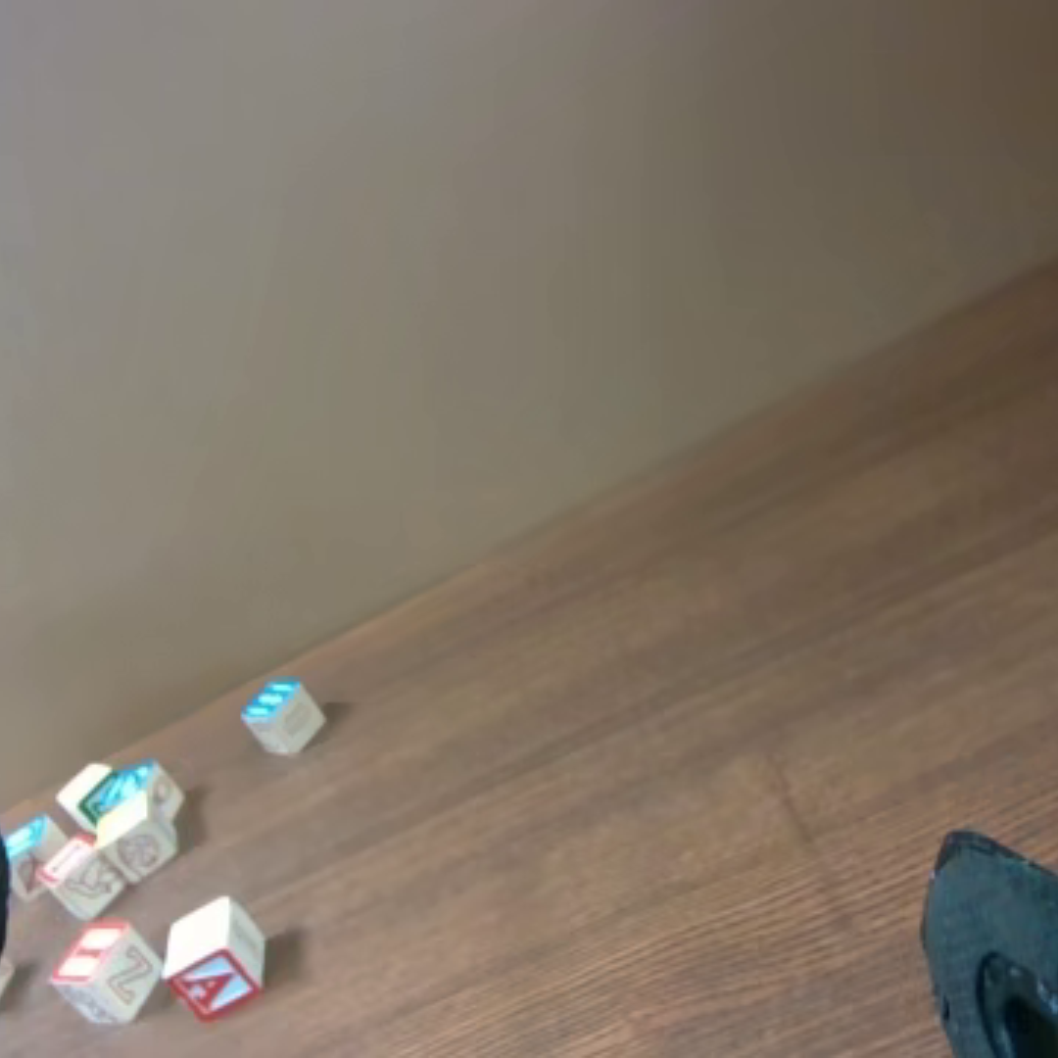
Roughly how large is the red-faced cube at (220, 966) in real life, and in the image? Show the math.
Real size ~ 4.0 cm
Edges: (185, 919), (245, 999)
Size in pixels = sqrt((245 - 185)**2 + (999 - 919)**2) = 100 px
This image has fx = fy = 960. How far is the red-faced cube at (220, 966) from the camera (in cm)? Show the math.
Distance = focal length * real size / size in pixels = 960 * 4.0 / 100 = 38.4 cm
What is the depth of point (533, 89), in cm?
54.0
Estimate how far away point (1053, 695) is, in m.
0.320
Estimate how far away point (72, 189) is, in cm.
54.0
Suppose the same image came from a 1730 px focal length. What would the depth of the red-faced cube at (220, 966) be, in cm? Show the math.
Distance = focal length * real size / size in pixels = 1730 * 4.0 / 100 = 69.2 cm
